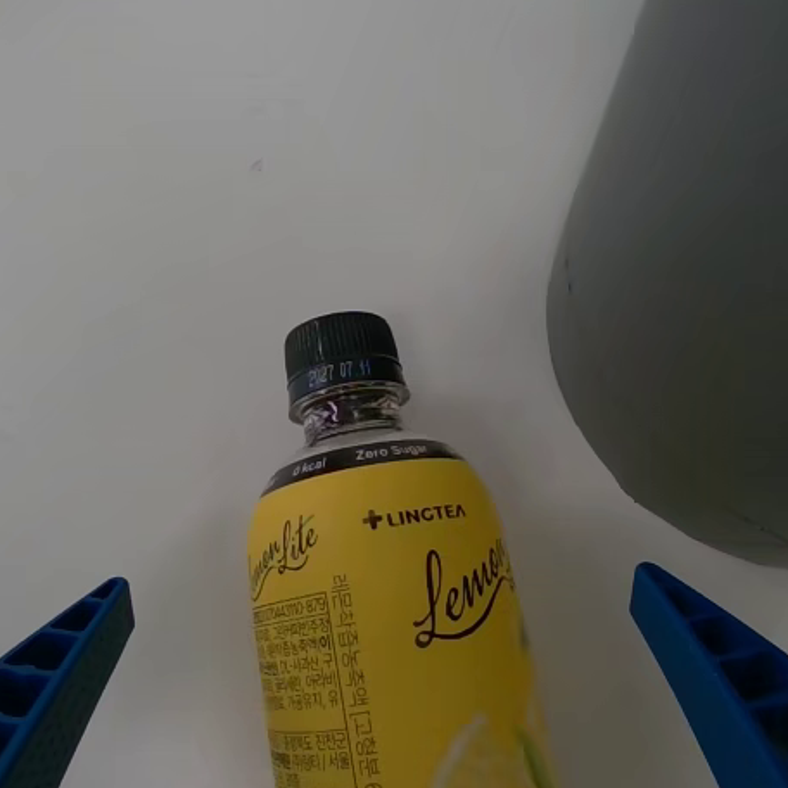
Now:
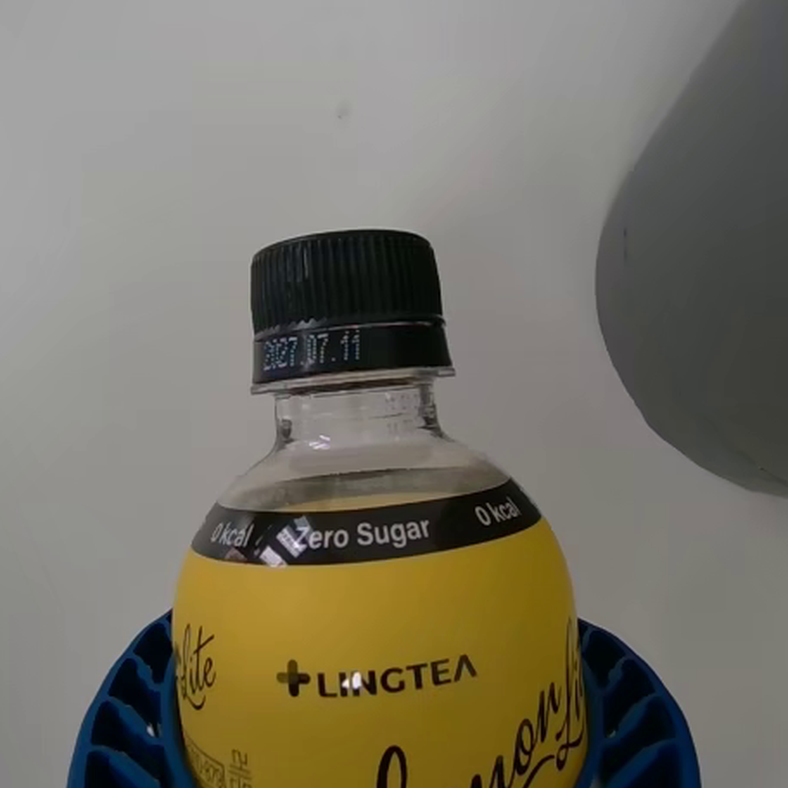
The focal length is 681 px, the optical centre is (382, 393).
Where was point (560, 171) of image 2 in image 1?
[500, 218]
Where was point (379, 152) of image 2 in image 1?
[301, 209]
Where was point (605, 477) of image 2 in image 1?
[579, 557]
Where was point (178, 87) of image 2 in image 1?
[87, 155]
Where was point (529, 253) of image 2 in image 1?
[471, 305]
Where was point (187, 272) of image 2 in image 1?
[86, 344]
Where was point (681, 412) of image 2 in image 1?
[657, 468]
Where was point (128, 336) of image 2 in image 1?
[16, 417]
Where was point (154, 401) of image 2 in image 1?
[41, 491]
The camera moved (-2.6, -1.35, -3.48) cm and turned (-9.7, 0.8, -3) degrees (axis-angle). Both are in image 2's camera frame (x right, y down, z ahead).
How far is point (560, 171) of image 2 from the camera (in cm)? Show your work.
Match in image 1: (500, 218)
Lens distortion: small
Without the rotation = (500, 218) rotated by (9.7, -0.8, 3) degrees = (510, 96)
Parallax in y = 96 - 171 = -75 px
Pixels from centre = 96 - 393 = -297 px
Depth = (focal length * move down - pixels from centre * move ahead) / parallax = (681 * (-1.35) - (-297) * (-3.48)) / (-75) = (-919.35 - 1033.56) / (-75) = -1952.91 / (-75) = 26.0 cm
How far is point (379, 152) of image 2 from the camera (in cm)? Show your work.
Match in image 1: (301, 209)
Lens distortion: small
Without the rotation = (301, 209) rotated by (9.7, -0.8, 3) degrees = (299, 73)
Parallax in x = 299 - 379 = -80 px
Pixels from centre = 299 - 382 = -83 px
Depth = (focal length * move right - pixels from centre * move ahead) / parallax = (681 * (-2.6) - (-83) * (-3.48)) / (-80) = (-1770.6 - 288.84) / (-80) = -2059.44 / (-80) = 25.7 cm
